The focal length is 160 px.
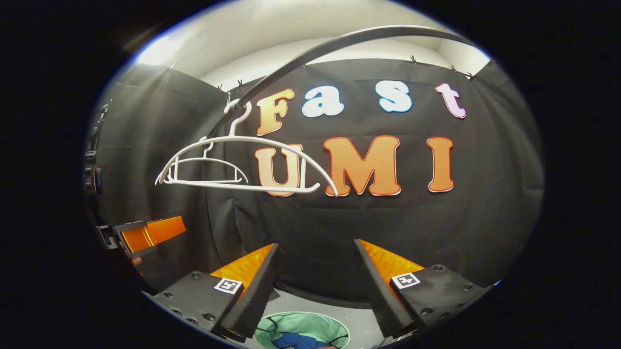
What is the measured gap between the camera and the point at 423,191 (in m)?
0.649

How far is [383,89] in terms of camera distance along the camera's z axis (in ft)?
2.297

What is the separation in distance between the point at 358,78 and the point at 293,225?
1.102 metres

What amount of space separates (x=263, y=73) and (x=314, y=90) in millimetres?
691

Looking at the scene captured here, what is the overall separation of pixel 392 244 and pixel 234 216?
1.046 m

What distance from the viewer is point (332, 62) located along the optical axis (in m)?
0.816

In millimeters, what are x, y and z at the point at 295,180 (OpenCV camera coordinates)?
(-98, 16, 889)

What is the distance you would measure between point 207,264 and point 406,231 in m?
1.164

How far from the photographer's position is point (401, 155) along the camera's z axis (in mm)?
685

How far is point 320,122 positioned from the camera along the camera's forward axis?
0.823m

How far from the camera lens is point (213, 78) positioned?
125.7 centimetres

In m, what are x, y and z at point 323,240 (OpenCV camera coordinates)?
(0.062, 0.398, 0.818)

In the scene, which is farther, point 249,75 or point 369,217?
point 249,75

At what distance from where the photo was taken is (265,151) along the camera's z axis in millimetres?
971

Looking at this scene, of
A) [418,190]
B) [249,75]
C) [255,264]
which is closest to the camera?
[255,264]

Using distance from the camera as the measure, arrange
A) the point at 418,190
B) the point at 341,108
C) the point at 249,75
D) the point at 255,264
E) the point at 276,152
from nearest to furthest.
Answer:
the point at 255,264 < the point at 418,190 < the point at 341,108 < the point at 276,152 < the point at 249,75

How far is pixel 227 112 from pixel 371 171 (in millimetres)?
675

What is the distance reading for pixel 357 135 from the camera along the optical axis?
0.756 meters

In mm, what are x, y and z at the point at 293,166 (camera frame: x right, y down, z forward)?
(-110, -76, 891)

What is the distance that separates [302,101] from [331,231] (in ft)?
2.920

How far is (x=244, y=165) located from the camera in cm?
101.9

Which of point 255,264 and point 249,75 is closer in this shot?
point 255,264

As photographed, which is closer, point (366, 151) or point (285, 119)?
point (366, 151)
